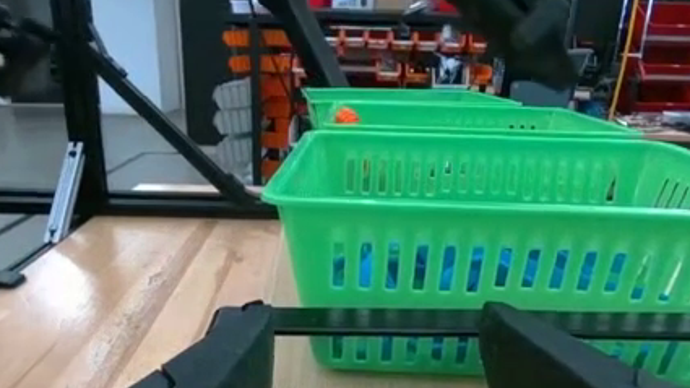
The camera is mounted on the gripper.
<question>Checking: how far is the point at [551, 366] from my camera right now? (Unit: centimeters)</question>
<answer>approx. 7.7 cm</answer>
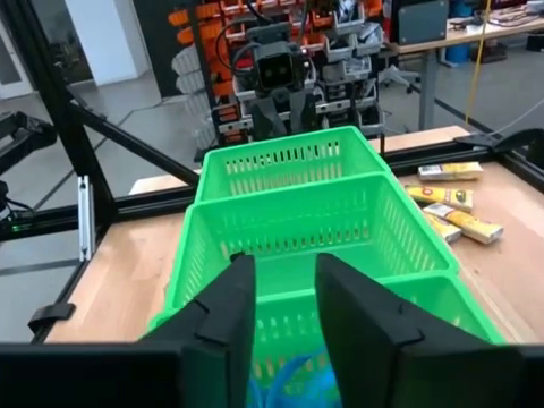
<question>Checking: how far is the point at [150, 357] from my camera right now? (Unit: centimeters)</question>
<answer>approx. 3.4 cm</answer>
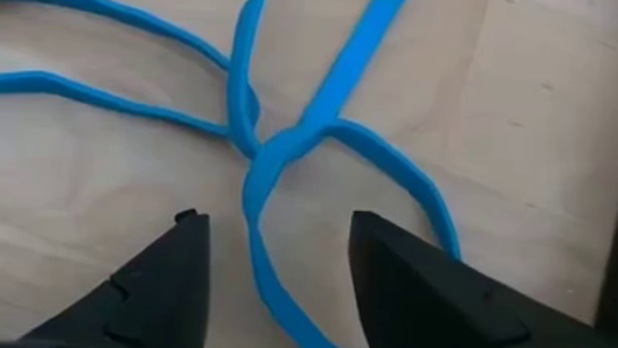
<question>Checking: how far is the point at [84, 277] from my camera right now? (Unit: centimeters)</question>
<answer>approx. 10.2 cm</answer>
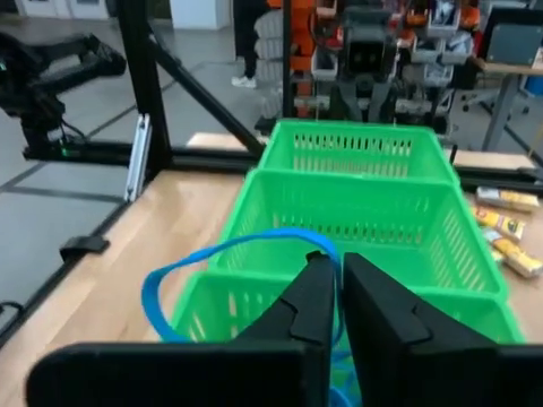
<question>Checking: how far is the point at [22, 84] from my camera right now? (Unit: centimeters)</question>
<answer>approx. 65.5 cm</answer>
